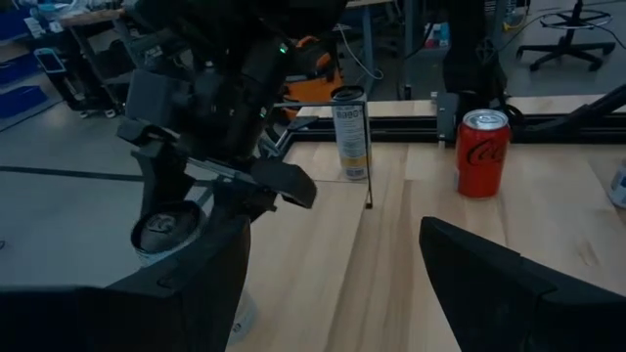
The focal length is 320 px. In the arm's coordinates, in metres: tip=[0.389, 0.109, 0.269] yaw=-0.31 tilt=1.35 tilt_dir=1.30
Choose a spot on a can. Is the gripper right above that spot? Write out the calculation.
Can: pixel (483, 138)
Spot straight below the gripper: below the image
Offset right in the image ~ 0.189 m
Offset up in the image ~ 0.294 m
Image right, in the arm's axes = (cos(yaw), sin(yaw)) = (cos(-0.31), sin(-0.31)) = (0.952, -0.305)
Image up, in the arm's axes = (-sin(yaw), cos(yaw)) = (0.305, 0.952)
Move = offset right * image right + offset up * image up = 0.189 * (0.952, -0.305) + 0.294 * (0.305, 0.952) = (0.270, 0.222) m
Goal = tip + move = (0.389, 0.109) + (0.270, 0.222) = (0.659, 0.331) m
Length of the move = sqrt(0.270**2 + 0.222**2) = 0.350 m
Lined up (within 0.02 m)? 0.350 >= 0.02, so no
